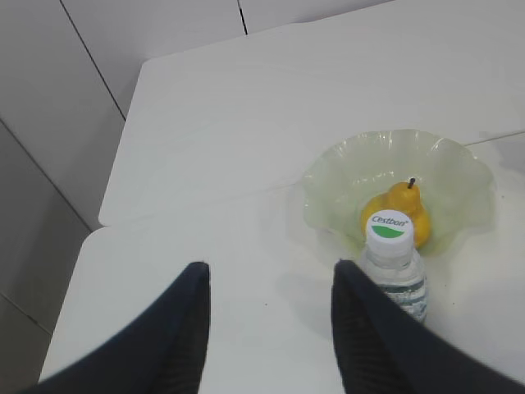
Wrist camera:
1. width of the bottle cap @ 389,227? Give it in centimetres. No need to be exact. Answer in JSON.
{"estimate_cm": 3}
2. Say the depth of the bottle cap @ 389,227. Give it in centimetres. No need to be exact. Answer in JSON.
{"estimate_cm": 28}
